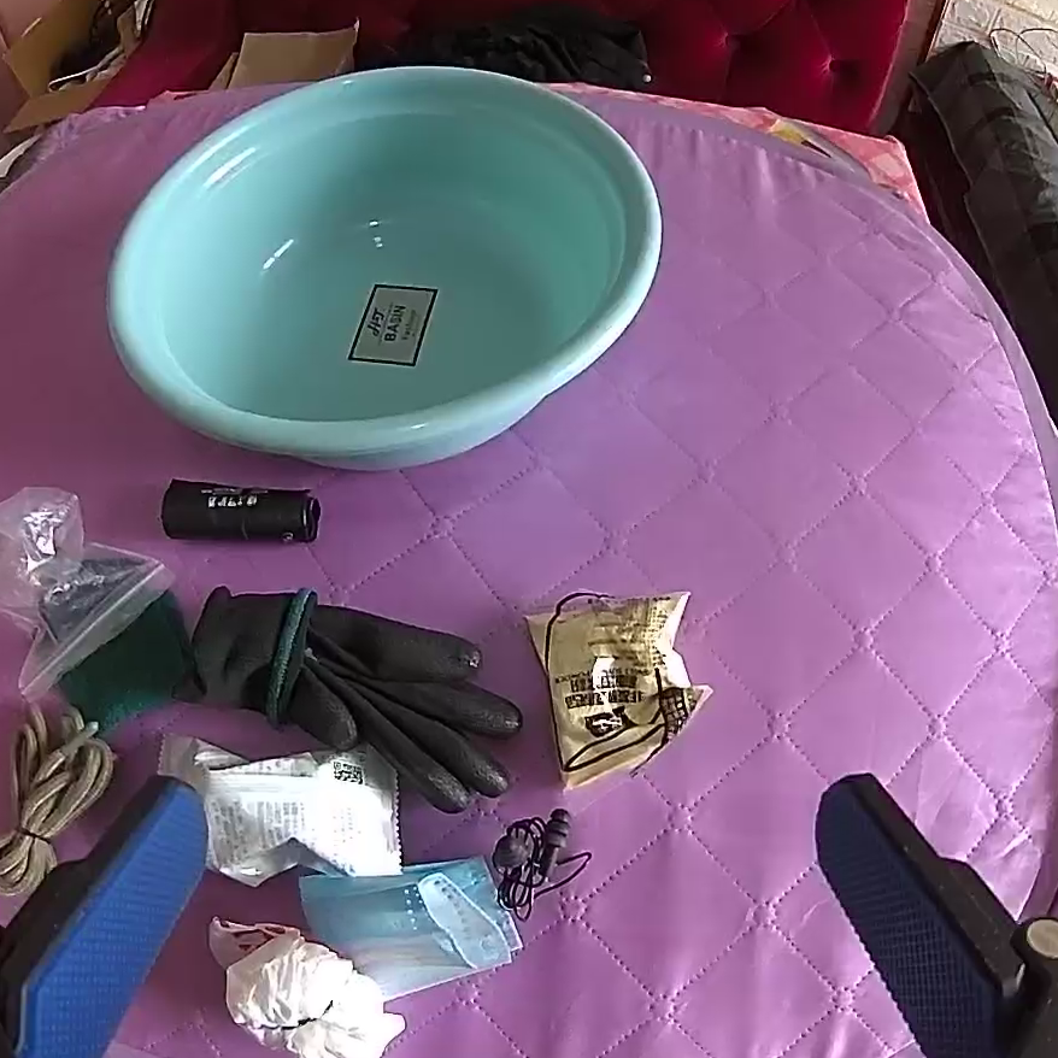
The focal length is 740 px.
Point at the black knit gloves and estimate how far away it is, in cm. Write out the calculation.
Pixel: (352, 685)
Edges: (331, 750), (389, 620)
Size in the image = √((389 − 331)² + (750 − 620)²) = 142 px
True size ≈ 6.0 cm
Distance = focal length × true size / size in the image = 740 × 6.0 / 142 = 31.3 cm
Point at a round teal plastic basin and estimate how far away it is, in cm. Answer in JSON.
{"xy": [244, 419], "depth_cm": 27.2}
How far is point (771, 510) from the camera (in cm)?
35.7
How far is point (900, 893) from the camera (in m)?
0.082
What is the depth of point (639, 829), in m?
0.302
